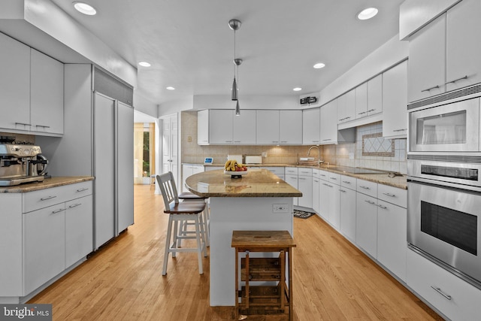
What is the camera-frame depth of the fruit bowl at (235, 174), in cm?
274.0
